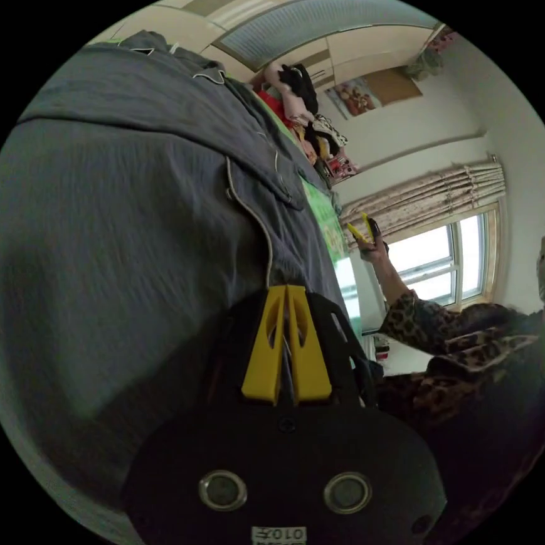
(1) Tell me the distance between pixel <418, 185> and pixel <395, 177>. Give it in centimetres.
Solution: roughly 30.0 cm
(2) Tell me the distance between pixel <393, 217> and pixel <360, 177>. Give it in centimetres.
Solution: roughly 61.5 cm
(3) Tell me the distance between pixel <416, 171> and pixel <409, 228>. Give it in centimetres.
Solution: roughly 73.2 cm
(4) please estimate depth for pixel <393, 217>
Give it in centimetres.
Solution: roughly 175.3 cm
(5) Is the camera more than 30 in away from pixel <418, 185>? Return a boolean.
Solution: true
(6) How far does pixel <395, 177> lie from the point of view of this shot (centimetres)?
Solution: roughly 164.1 cm
